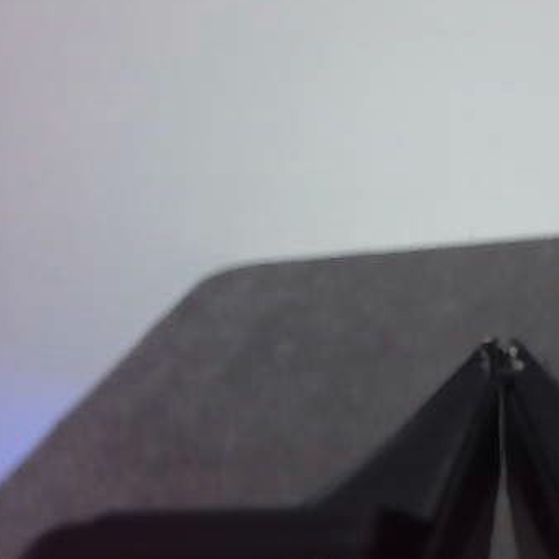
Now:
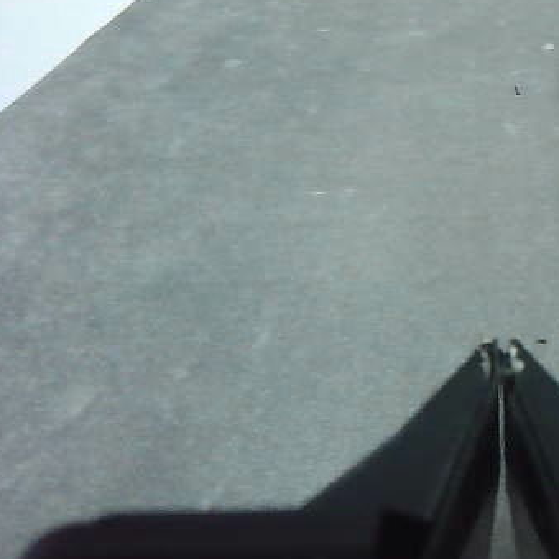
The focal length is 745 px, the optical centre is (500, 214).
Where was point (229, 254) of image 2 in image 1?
out of view
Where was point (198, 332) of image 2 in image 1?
out of view
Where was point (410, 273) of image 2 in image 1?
out of view
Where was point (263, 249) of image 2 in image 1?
hidden
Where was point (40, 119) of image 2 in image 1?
[106, 415]
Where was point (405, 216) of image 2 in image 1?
hidden
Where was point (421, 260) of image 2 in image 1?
out of view
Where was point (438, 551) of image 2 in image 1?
on the gripper
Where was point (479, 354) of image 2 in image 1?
on the gripper
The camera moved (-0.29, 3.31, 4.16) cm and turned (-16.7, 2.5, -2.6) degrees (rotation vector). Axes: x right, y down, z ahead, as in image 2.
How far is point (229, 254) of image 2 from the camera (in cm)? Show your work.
In image 1: out of view, so can't triangulate
Estimated depth ≈ 34.6 cm
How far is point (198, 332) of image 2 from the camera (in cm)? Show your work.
In image 1: out of view, so can't triangulate
Estimated depth ≈ 30.2 cm
